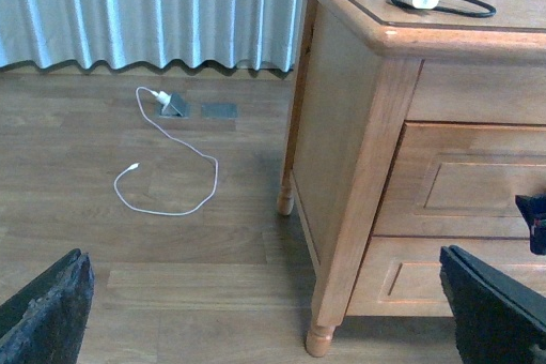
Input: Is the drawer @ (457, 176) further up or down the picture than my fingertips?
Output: up
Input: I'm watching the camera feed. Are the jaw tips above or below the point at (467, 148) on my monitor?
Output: below
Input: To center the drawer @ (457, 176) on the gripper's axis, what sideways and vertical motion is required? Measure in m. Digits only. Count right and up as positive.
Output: (0.254, -0.162)
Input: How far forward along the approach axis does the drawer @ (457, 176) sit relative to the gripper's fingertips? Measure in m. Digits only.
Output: 0.329
